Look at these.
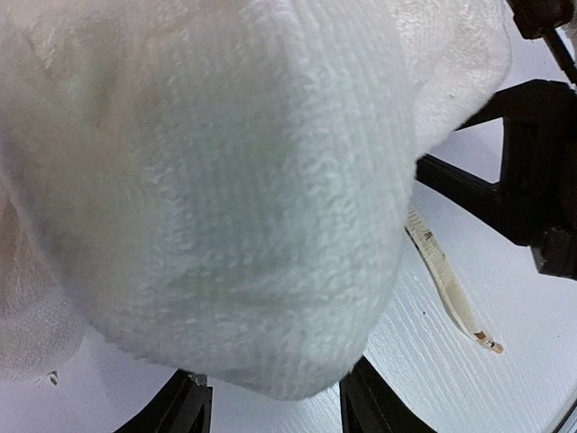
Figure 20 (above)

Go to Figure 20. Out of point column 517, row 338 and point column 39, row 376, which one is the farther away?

point column 517, row 338

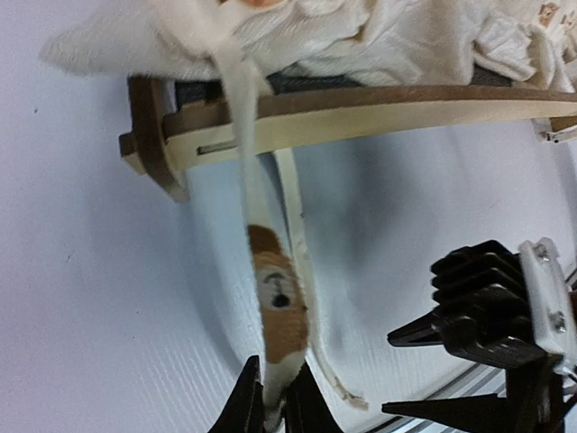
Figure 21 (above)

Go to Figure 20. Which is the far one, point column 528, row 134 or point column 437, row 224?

point column 437, row 224

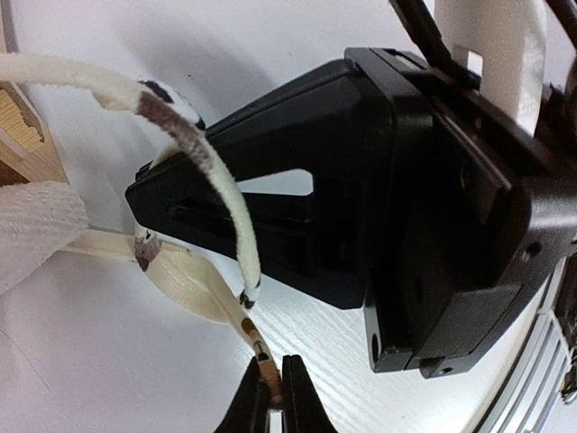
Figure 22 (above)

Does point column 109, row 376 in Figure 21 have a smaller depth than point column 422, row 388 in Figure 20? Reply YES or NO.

NO

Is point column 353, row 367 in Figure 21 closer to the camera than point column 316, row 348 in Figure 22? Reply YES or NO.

NO

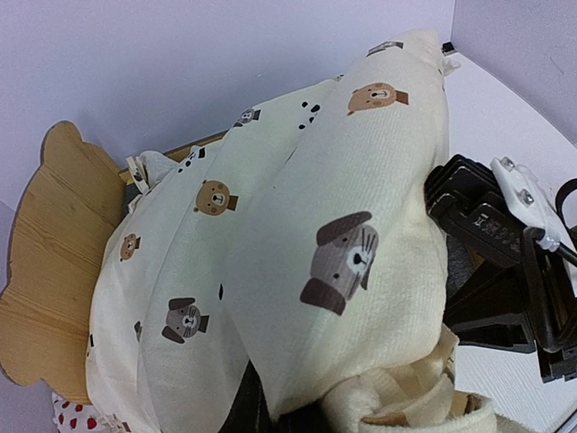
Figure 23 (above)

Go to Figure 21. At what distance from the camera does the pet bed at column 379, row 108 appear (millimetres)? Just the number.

125

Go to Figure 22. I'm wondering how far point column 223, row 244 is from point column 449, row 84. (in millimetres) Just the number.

78

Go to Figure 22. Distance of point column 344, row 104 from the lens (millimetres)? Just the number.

58

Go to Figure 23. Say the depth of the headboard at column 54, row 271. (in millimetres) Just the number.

286

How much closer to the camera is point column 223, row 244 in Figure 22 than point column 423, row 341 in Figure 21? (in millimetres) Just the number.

76

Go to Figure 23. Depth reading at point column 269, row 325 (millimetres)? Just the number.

87

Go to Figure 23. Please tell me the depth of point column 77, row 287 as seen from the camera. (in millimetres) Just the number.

316

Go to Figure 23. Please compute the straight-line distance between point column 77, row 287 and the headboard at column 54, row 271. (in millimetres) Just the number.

41

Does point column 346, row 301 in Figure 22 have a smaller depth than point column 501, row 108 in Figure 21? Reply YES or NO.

YES

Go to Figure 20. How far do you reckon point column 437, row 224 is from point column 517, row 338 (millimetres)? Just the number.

103

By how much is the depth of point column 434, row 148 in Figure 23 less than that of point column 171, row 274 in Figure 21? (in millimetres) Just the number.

66

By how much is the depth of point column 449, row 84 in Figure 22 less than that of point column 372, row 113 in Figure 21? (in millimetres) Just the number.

65

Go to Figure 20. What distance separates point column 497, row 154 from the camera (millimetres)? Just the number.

191

